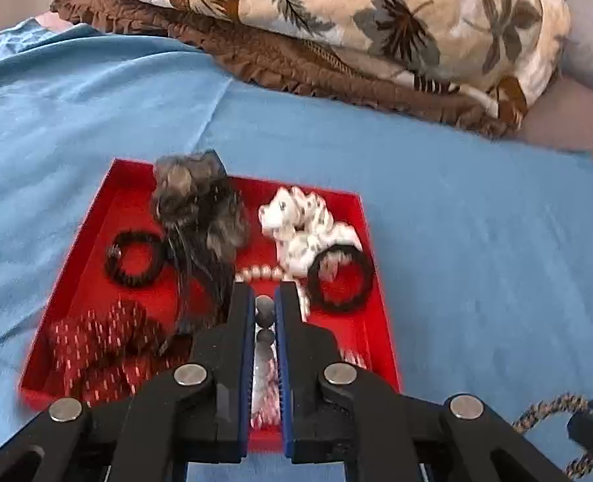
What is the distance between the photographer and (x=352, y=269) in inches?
14.11

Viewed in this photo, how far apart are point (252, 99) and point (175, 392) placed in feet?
1.753

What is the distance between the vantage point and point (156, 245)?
311 millimetres

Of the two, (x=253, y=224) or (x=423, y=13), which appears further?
(x=423, y=13)

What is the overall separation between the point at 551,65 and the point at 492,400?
0.542 metres

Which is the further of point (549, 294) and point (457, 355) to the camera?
point (549, 294)

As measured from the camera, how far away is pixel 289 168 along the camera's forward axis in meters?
0.454

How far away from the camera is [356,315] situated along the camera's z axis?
327 millimetres

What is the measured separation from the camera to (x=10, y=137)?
37.5 cm

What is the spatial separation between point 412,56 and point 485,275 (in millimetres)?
339

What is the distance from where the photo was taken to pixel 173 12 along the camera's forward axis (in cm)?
59.6

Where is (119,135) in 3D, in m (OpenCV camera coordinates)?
(-0.205, -0.119, 0.425)

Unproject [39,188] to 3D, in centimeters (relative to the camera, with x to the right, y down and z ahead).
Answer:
(-25.1, -4.5, 33.7)

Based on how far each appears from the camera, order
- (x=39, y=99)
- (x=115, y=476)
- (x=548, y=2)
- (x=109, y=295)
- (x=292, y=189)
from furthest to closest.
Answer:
(x=548, y=2) → (x=39, y=99) → (x=292, y=189) → (x=109, y=295) → (x=115, y=476)

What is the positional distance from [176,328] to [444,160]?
17.66 inches

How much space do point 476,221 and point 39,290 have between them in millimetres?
461

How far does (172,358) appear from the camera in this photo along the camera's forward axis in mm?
236

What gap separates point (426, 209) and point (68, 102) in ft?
1.568

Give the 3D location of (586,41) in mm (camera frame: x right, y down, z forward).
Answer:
(541, -335, 531)

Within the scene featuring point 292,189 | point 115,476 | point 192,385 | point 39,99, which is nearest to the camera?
point 115,476

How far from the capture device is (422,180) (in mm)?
497

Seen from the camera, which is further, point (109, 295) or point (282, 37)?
point (282, 37)

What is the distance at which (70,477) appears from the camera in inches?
1.96
